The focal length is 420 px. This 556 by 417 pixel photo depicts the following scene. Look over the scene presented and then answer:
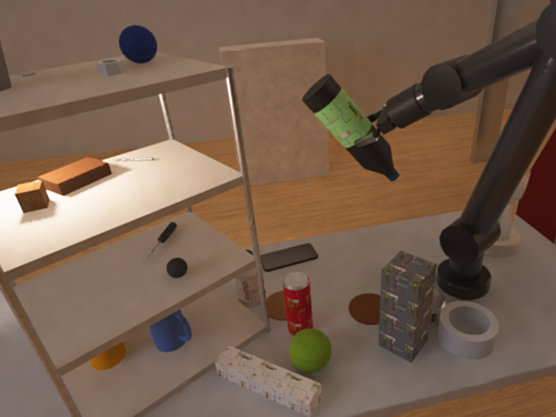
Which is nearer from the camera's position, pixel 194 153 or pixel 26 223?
pixel 26 223

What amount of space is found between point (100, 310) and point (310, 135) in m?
2.17

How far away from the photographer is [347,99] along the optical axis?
95.9 cm

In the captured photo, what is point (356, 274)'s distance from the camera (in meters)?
1.01

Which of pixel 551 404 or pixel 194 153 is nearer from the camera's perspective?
pixel 194 153

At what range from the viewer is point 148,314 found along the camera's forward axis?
2.268 ft

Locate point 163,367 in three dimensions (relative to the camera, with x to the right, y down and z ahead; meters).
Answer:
(-0.216, 0.301, 0.815)

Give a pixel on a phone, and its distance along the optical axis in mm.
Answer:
(288,257), 1084 mm

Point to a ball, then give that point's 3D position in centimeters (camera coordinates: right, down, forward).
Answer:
(176,268), at (-17.4, 10.3, 74.3)

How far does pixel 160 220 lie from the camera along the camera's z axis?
8.398ft

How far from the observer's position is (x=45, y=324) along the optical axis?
0.70 metres

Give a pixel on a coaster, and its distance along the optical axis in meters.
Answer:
(366, 308), 0.901 meters

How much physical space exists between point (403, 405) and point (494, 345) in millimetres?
222

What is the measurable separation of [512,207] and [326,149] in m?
1.88

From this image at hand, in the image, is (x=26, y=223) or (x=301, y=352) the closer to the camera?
(x=26, y=223)

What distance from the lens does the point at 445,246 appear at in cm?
87.8

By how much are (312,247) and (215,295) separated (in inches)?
11.42

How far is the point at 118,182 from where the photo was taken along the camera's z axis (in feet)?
2.38

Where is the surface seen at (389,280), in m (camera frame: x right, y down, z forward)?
(0.196, 0.125, 0.718)

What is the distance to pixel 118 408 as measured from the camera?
748mm
